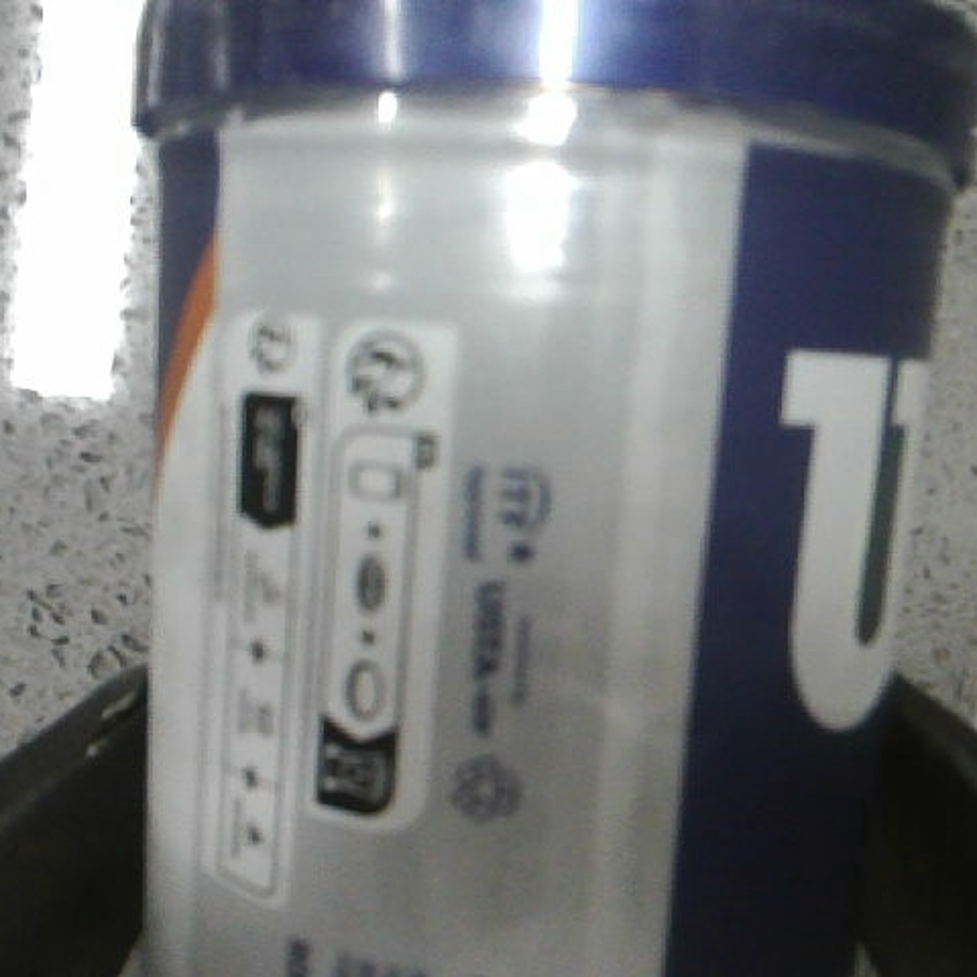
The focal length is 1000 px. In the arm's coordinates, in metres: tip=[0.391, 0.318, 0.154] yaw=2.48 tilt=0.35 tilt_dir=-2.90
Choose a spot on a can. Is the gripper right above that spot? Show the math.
Can: pixel (544, 294)
Where the gripper would land: (526, 740)
Offset right in the image ~ -0.009 m
Offset up in the image ~ 0.047 m
Image right, in the arm's axes = (cos(yaw), sin(yaw)) = (cos(2.48), sin(2.48)) = (-0.789, 0.614)
Image up, in the arm's axes = (-sin(yaw), cos(yaw)) = (-0.614, -0.789)
Move = offset right * image right + offset up * image up = -0.009 * (-0.789, 0.614) + 0.047 * (-0.614, -0.789) = (-0.022, -0.043) m
New position = tip + move = (0.391, 0.318) + (-0.022, -0.043) = (0.369, 0.275) m
Distance to move = sqrt((-0.022)**2 + (-0.043)**2) = 0.048 m
Lined up (within 0.02 m)? 0.048 >= 0.02, so no
